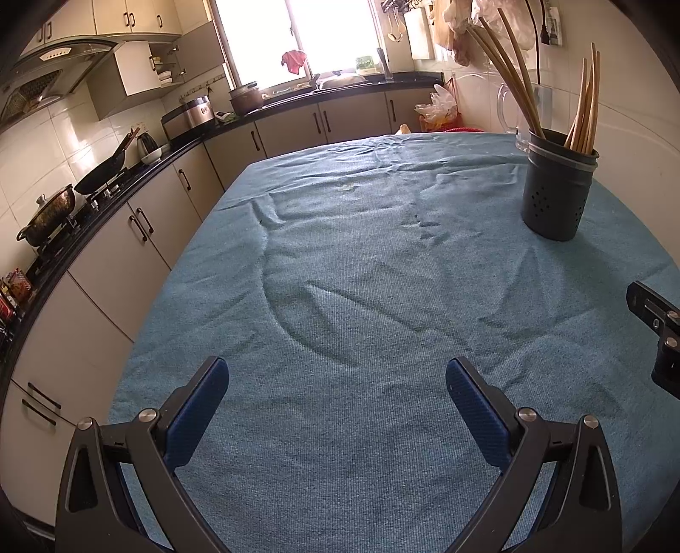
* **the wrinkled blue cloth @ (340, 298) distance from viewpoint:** 205 mm.
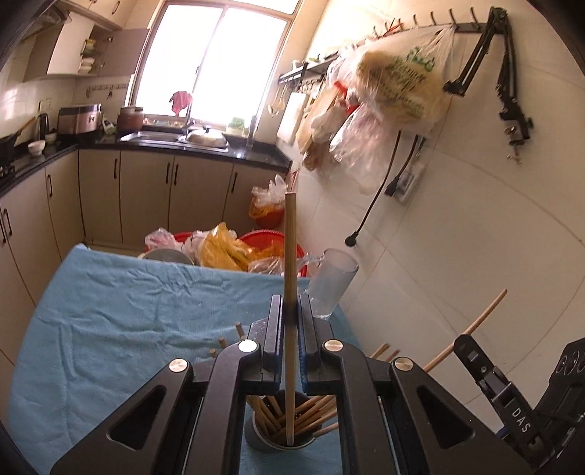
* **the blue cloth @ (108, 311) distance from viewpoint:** 303 mm.
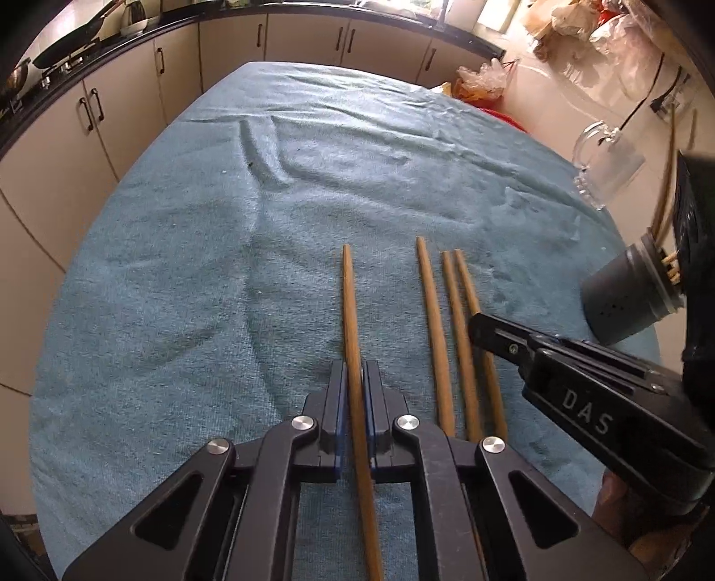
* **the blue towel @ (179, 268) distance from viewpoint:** 134 mm.
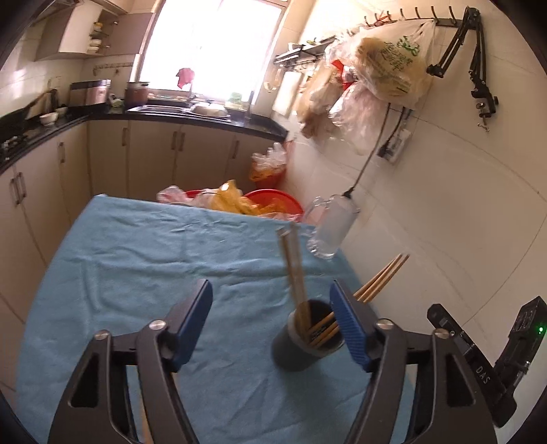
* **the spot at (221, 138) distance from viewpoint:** 1258 mm.
